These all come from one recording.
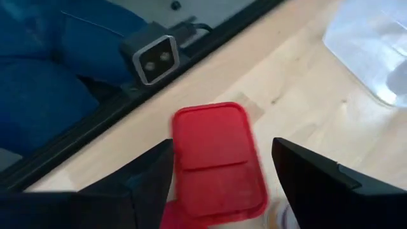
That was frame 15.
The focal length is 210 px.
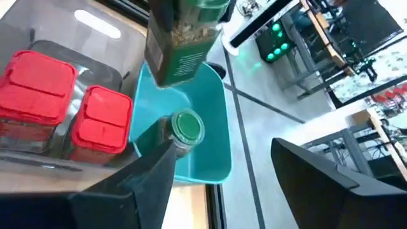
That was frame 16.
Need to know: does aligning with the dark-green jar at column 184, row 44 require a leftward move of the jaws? Yes
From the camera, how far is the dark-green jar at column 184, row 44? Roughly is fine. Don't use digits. One hundred thirty-seven millimetres
